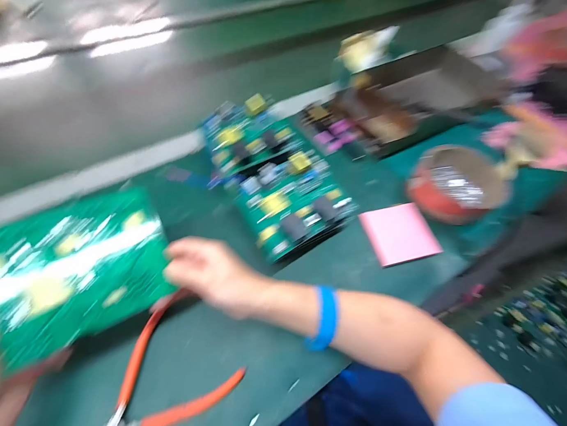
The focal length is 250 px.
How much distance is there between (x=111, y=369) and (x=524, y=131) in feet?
2.65

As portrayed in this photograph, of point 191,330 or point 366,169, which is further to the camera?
point 366,169

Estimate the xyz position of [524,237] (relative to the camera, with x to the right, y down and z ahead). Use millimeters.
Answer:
(1011, 101, 1024)

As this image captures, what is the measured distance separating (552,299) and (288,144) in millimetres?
991

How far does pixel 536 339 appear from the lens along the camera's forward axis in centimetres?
69.9

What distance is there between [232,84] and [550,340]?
1173 millimetres

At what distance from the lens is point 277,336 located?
0.29 meters

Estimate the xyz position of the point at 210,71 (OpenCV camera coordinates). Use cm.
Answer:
(-20.6, -39.7, 68.7)

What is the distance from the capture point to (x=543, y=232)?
953 mm

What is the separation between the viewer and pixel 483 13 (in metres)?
0.78

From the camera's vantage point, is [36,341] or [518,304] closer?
[36,341]

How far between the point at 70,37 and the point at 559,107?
3.789 feet

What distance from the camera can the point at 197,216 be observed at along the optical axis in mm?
370

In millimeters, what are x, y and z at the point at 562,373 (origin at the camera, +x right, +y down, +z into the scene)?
(755, 433, 663)

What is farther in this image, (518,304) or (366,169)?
(518,304)

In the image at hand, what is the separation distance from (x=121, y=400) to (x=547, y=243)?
135.0 centimetres

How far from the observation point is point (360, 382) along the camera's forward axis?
407 mm

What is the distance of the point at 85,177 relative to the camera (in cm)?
39.8

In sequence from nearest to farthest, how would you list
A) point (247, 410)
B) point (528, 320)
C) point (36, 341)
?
point (36, 341)
point (247, 410)
point (528, 320)

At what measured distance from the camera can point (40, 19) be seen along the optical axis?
67.1cm

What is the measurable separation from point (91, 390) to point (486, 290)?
3.806ft

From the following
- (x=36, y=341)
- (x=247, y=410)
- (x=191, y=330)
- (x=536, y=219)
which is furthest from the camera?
(x=536, y=219)

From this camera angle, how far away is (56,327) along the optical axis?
205mm
